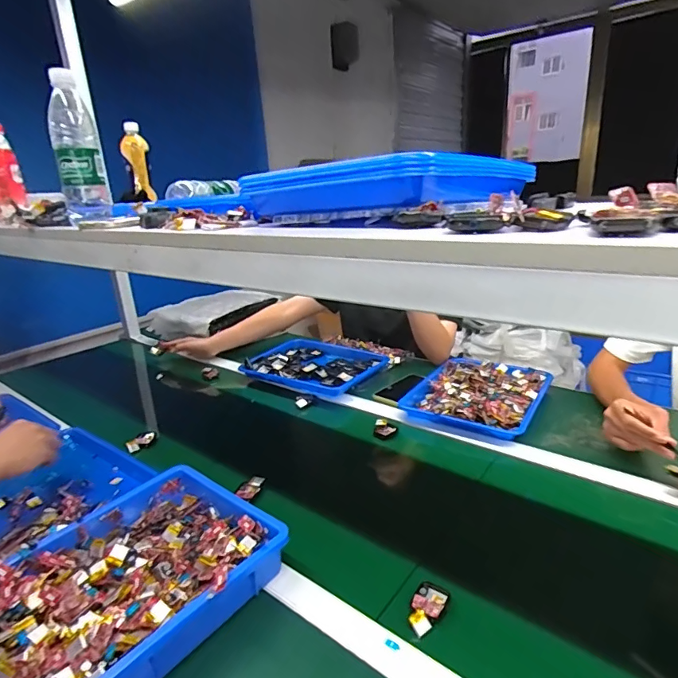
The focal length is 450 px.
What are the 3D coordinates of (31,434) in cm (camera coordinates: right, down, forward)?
(-45.7, 14.3, 67.3)

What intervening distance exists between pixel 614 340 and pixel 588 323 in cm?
78.7

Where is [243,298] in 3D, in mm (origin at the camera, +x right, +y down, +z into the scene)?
(-297, -124, 1401)

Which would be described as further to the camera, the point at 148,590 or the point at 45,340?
the point at 45,340

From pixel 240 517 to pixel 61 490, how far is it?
336 mm

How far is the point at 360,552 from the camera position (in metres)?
0.693

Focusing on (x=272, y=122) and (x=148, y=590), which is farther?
(x=272, y=122)

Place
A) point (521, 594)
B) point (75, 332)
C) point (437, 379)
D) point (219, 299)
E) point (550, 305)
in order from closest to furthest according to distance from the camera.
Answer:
point (550, 305), point (437, 379), point (521, 594), point (219, 299), point (75, 332)

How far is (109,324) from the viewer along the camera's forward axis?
1941 mm

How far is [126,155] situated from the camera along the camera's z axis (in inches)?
39.18

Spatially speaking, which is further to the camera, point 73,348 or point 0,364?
point 73,348

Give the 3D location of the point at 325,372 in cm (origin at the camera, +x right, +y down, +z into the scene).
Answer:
(-3.1, 7.8, 106.8)

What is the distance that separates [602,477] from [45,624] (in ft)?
2.525

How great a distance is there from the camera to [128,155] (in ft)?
3.274

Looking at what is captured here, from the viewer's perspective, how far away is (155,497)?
0.644 metres

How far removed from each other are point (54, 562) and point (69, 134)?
0.573 meters

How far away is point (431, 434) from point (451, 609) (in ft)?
1.235

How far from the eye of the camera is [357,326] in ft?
4.269

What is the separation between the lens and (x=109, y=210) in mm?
719

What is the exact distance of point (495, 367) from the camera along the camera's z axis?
1.039m

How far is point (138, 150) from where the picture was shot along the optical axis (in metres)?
1.024

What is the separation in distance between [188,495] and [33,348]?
1.437 m

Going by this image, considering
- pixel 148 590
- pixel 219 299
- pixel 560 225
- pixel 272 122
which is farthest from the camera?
pixel 272 122
